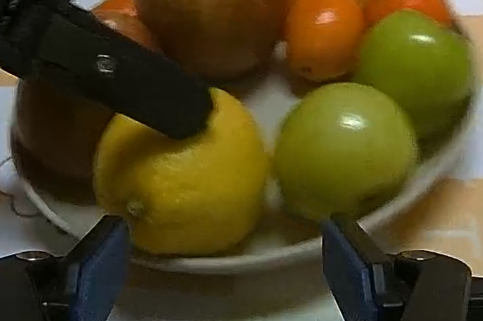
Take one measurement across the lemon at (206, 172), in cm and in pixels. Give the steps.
Actual size ≈ 5.5 cm
Edge pixels: (98, 202), (268, 156)
Size in pixels = √((268 − 98)² + (202 − 156)²) = 176 px
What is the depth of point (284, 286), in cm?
19.9
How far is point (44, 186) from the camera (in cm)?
22.4
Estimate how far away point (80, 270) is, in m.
0.102
